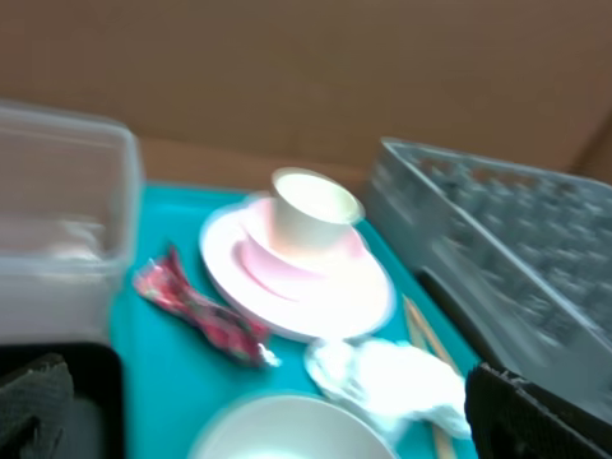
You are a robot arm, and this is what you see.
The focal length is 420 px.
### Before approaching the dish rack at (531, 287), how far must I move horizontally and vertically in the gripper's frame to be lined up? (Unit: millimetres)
217 right / 121 down

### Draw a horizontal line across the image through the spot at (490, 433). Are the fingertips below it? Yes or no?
no

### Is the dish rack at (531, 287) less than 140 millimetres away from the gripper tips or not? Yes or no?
no

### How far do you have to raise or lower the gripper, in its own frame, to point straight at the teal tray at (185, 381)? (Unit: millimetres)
140 down

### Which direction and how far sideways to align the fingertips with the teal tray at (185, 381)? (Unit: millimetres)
57 left

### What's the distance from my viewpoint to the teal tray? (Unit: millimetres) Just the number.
276

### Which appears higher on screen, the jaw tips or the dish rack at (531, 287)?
the dish rack at (531, 287)

